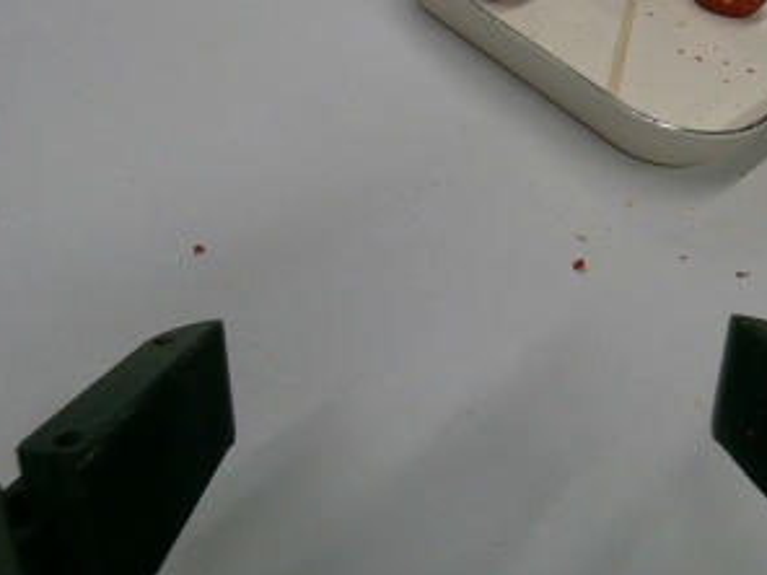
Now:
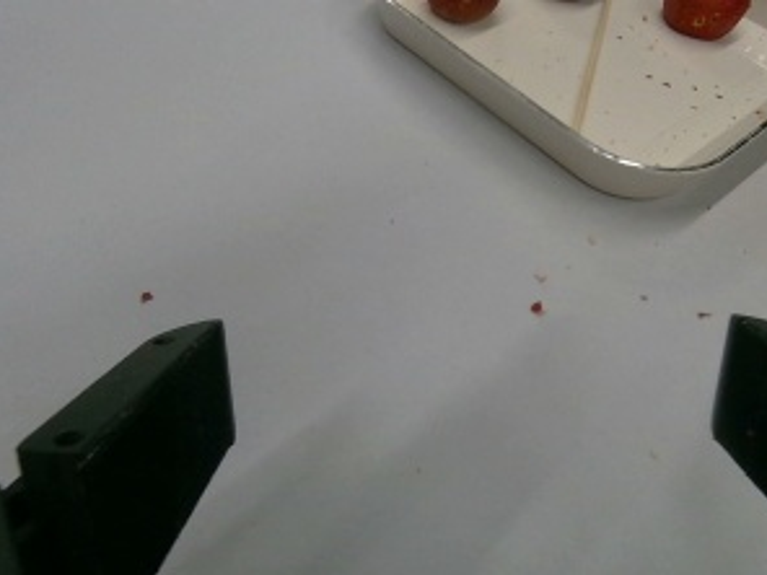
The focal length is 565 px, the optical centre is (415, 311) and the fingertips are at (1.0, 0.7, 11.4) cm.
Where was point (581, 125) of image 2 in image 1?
[617, 94]
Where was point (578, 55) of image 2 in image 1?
[610, 30]
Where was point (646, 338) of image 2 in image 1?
[686, 295]
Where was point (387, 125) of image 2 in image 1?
[425, 94]
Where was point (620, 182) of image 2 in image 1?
[658, 147]
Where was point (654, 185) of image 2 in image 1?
[690, 150]
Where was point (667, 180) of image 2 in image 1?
[704, 144]
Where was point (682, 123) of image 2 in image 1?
[715, 94]
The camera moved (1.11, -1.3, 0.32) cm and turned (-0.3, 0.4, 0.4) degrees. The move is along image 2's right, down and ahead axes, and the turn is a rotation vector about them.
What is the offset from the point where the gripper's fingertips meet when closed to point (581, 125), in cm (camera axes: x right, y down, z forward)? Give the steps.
In image 1: (617, 94)
Lens distortion: small
Corrected for the turn = (617, 94) rotated by (0.3, -0.4, -0.4) degrees = (611, 90)
Disparity in y = 90 − 125 = -35 px
Pixels from centre = 90 − 311 = -221 px
Depth = (focal length × move down − pixels from centre × move ahead) / disparity = (565 × (-1.3) − (-221) × 0.32) / (-35) = (-734.5 − (-70.72)) / (-35) = -663.78 / (-35) = 19.0 cm
Right of the camera = (x − centre x) × depth / focal length = (581 − 415) × 19.0 / 565 = 5.6 cm
Down from the camera = (y − centre y) × depth / focal length = (125 − 311) × 19.0 / 565 = -6.3 cm
Offset = (right, down, depth) − fingertips = (5.6, -6.3, 19.0) − (1.0, 0.7, 11.4) = (4.6, -7.0, 7.6) cm
Between the fingers? no
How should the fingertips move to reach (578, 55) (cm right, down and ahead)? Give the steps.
In image 1: (610, 30)
Lens distortion: small, but the point shifts too little to triangulate reliably
Depth by eye ≈ 21.2 cm
Right of the camera = (x − centre x) × depth / focal length = (578 − 415) × 21.2 / 565 = 6.1 cm
Down from the camera = (y − centre y) × depth / focal length = (55 − 311) × 21.2 / 565 = -9.6 cm
Offset = (right, down, depth) − fingertips = (6.1, -9.6, 21.2) − (1.0, 0.7, 11.4) = (5.1, -10.3, 9.8) cm
Between the fingers? no
